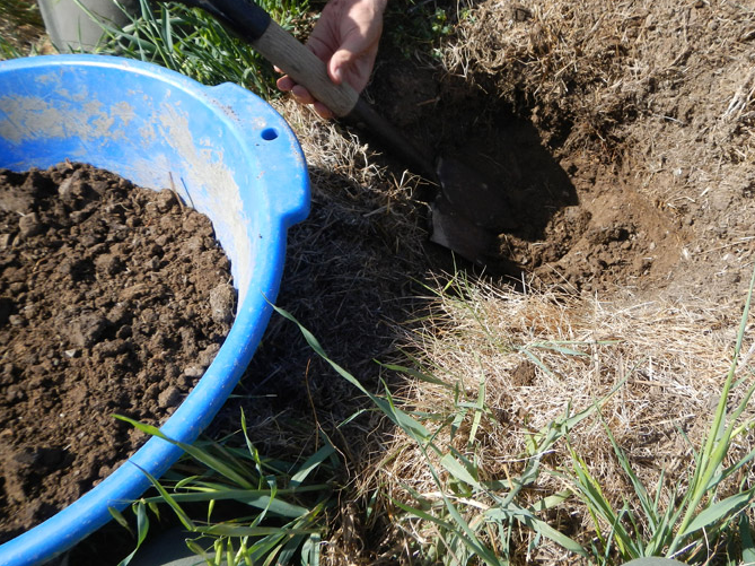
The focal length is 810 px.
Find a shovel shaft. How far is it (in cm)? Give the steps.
Position in the image: (336, 96)
Opposite edges: (262, 35), (436, 177)
Apparent span = √((436 - 262)² + (177 - 35)²) = 225 px
Actual span ≈ 27.0 cm
Depth = focal length · actual span / apparent span = 810 · 27.0 / 225 = 97.2 cm
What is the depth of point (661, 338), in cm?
90.4
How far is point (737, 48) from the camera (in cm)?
106.7
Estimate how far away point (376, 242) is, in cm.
103.0
